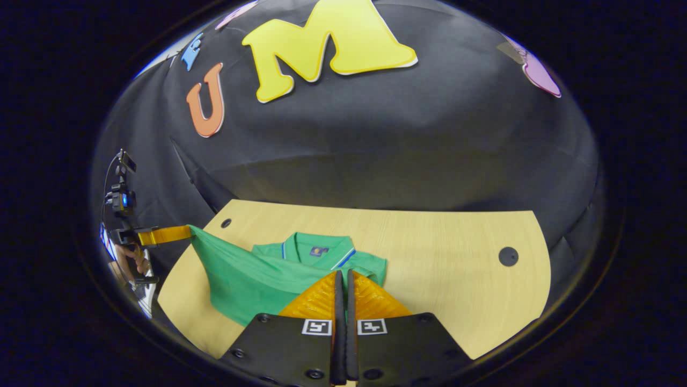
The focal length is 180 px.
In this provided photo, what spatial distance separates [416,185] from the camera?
34.1 cm

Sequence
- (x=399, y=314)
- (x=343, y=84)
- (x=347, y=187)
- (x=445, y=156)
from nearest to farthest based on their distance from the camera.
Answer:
(x=399, y=314)
(x=343, y=84)
(x=445, y=156)
(x=347, y=187)

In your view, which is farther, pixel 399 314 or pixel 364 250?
pixel 364 250

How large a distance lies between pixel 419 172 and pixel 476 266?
246 millimetres

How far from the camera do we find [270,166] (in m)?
0.437

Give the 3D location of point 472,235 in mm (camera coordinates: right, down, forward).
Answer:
(279, 93, 290)

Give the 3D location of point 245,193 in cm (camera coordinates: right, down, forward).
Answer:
(-38.6, -1.9, 58.9)

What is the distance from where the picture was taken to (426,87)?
0.642 feet

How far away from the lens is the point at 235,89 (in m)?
0.296

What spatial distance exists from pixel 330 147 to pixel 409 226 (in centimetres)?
26.4

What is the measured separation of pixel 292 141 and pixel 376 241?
12.35 inches

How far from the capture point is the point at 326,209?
48.3 centimetres

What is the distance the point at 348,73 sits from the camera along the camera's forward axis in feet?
0.727

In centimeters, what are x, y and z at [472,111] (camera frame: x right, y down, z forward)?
(21.4, -16.4, 18.9)

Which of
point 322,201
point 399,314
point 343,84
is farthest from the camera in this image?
point 322,201

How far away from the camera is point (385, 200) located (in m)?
0.403

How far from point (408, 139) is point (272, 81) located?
0.319m

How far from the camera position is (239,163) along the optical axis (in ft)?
1.535

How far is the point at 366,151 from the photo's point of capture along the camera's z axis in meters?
0.321

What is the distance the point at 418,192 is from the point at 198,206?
0.971 meters

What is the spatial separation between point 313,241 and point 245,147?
0.355 m

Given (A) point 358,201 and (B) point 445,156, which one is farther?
(A) point 358,201

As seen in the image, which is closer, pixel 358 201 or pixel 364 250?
pixel 364 250
